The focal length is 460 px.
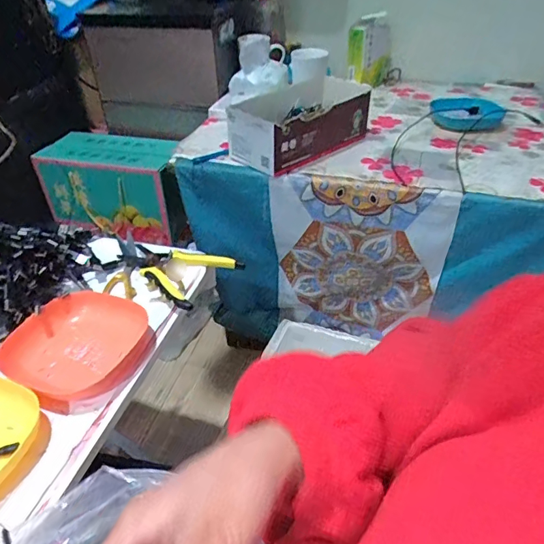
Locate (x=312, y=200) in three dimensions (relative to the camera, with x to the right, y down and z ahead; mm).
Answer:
(71, -124, 802)

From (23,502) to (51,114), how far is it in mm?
978

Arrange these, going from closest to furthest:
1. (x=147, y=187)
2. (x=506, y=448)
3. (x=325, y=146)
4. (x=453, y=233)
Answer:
(x=506, y=448) → (x=453, y=233) → (x=325, y=146) → (x=147, y=187)

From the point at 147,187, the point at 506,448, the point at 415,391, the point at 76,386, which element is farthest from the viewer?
the point at 147,187

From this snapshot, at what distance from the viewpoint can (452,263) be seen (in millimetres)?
805

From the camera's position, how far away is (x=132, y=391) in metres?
0.48

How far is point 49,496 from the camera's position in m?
0.39

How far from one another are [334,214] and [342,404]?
56.7 cm

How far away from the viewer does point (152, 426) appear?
103.0 centimetres

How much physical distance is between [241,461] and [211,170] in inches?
25.44

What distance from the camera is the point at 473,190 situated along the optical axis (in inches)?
29.06

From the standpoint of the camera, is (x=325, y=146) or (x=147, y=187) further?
(x=147, y=187)

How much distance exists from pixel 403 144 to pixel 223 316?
0.51 metres

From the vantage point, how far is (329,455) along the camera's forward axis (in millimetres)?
259

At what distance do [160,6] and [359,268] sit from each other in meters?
0.74

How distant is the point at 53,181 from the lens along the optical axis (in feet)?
3.46

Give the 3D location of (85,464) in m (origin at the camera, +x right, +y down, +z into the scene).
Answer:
(-0.168, 0.173, 0.418)

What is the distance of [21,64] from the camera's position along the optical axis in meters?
1.04

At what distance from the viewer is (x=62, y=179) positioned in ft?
3.43

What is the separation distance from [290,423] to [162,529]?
0.09 m

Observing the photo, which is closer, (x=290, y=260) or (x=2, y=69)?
(x=290, y=260)

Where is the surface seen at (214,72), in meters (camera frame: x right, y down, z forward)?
(-0.120, -0.417, 0.967)

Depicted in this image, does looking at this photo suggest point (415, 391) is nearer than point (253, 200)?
Yes
